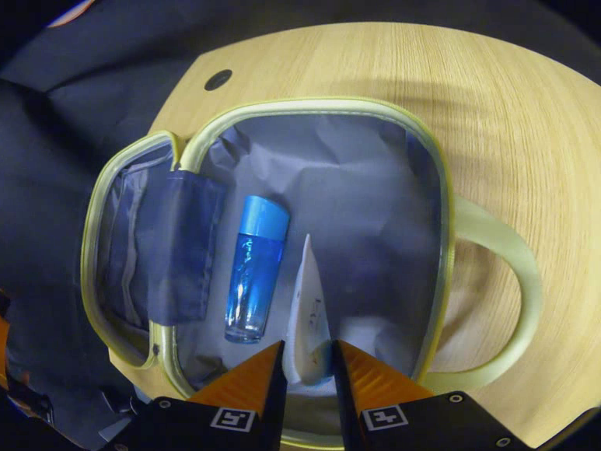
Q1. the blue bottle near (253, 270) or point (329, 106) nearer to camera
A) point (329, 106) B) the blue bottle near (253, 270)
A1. A) point (329, 106)

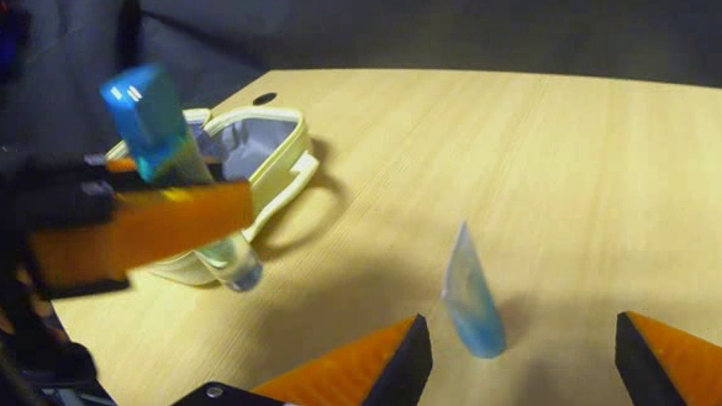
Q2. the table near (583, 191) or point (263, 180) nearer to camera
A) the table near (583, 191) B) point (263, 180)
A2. A) the table near (583, 191)

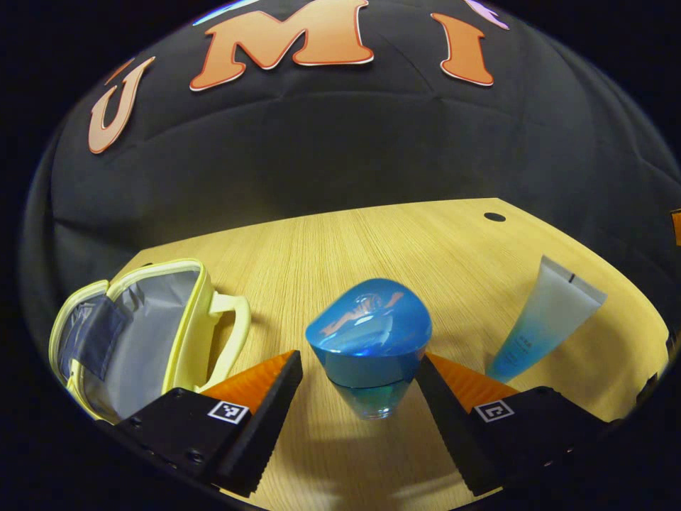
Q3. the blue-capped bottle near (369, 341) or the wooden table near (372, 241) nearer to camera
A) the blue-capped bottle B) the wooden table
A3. A) the blue-capped bottle

